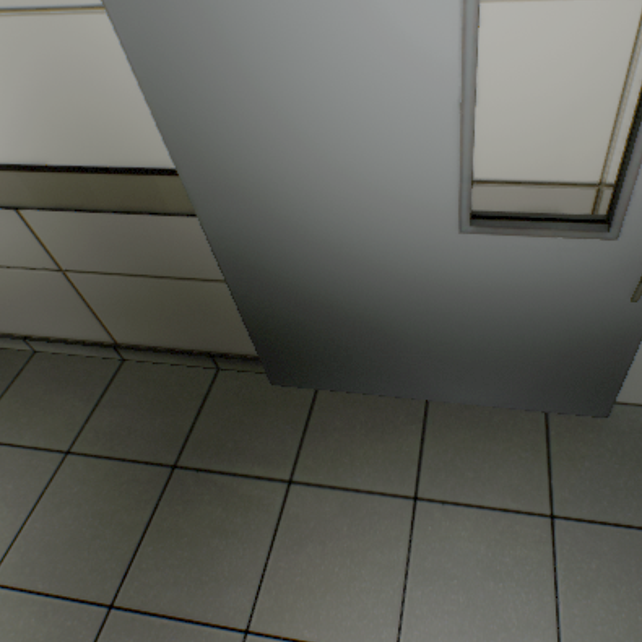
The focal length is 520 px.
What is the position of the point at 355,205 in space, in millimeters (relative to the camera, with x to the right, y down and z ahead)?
(106, -345, 1510)

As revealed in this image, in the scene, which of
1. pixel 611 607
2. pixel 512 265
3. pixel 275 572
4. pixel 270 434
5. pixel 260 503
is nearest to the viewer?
pixel 512 265

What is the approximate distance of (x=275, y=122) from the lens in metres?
1.36

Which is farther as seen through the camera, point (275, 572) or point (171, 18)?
point (275, 572)

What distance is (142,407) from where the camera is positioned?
254 cm

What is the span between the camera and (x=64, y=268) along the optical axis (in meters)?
2.28

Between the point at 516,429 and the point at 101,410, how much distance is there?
72.6 inches

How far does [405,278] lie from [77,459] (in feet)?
5.41

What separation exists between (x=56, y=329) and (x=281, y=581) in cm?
161

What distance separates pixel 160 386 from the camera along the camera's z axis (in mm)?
2597

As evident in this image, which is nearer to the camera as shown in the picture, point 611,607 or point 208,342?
point 611,607

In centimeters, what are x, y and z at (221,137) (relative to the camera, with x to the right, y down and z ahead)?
(-27, -51, 144)

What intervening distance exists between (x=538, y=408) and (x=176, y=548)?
150 centimetres

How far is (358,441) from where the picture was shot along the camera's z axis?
2.22m

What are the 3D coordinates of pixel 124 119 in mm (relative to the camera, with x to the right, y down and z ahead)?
(-575, -606, 1583)

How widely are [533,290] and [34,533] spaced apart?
6.85 ft

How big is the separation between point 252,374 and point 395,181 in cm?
139

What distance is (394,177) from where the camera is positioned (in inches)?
55.0

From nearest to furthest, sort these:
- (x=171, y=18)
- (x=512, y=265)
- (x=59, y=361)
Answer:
(x=171, y=18) < (x=512, y=265) < (x=59, y=361)

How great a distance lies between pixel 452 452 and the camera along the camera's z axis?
2.10 meters

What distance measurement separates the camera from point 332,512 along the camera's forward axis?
6.75ft

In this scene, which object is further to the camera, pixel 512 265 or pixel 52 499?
pixel 52 499

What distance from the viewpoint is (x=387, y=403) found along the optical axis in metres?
2.30
